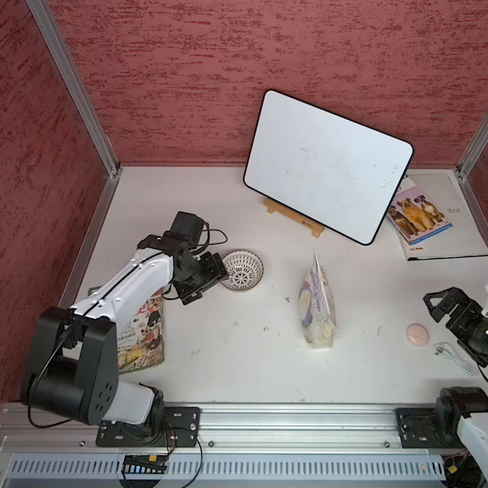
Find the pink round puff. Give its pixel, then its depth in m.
(417, 334), 0.865 m
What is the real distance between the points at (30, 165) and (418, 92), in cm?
102.4
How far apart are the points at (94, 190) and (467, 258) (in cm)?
112.1
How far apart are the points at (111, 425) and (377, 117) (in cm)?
102.9
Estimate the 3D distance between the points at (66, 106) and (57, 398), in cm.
82.3
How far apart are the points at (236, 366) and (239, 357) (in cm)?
1.9
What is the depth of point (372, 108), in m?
1.097
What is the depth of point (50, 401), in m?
0.432
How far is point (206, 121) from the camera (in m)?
1.133
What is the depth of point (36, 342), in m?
0.438
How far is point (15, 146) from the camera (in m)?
0.801
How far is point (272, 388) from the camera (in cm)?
80.5
